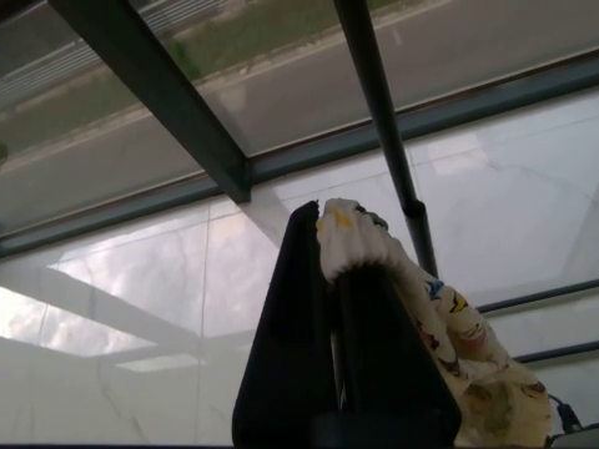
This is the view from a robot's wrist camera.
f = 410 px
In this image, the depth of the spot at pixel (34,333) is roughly 139.9 centimeters.
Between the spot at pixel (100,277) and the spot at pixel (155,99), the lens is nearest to the spot at pixel (155,99).
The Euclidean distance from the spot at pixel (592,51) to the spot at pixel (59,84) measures 149.5 centimeters.
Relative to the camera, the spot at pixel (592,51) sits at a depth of 118.8 centimeters.
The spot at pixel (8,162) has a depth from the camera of 129.9 centimeters.
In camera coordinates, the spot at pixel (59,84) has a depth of 106.5 centimeters.
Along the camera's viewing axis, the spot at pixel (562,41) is 115.9 centimeters out.
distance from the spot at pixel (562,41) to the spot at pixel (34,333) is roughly 192.2 centimeters
